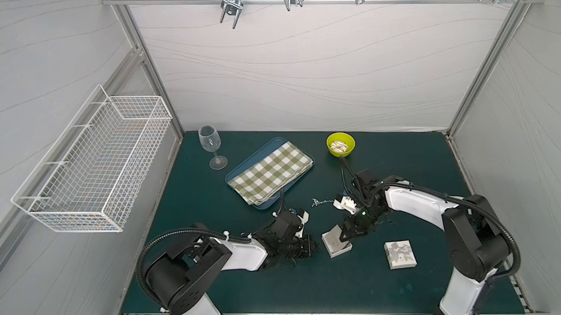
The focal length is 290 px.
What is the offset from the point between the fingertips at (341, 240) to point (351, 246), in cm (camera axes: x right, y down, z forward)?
3.2, 2.0, 0.5
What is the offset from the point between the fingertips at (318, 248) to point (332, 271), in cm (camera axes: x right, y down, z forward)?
4.1, 6.2, -2.9
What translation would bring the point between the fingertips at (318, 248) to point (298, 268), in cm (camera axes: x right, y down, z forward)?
-6.3, 5.0, -3.6
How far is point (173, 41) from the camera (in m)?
0.94
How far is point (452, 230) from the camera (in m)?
0.50
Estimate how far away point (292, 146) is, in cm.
117.0
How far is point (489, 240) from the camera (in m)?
0.51
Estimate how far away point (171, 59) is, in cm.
99.0
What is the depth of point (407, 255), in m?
0.86
